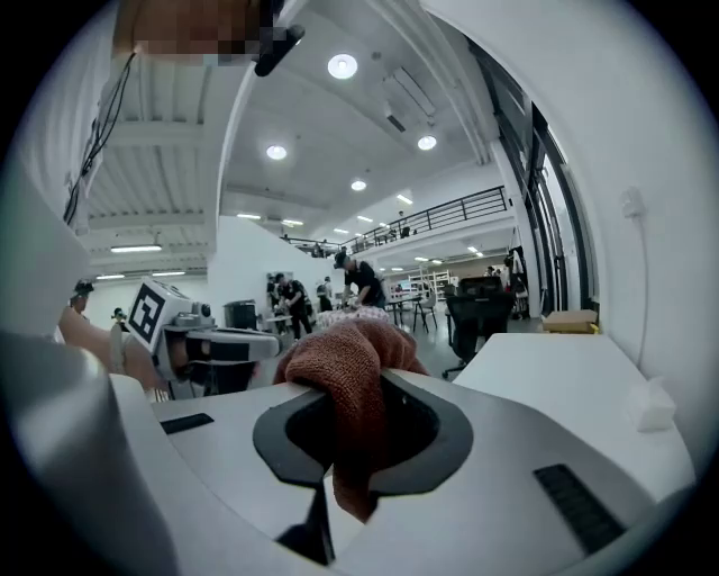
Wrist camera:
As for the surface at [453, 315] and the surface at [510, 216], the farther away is the surface at [510, 216].
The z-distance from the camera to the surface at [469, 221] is 4.4 m.
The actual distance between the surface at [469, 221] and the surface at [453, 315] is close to 4.4 m.
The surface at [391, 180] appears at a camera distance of 5.5 m.
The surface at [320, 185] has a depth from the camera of 5.7 m.
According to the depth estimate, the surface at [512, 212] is 3.4 m from the camera.
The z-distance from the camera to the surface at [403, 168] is 5.1 m.
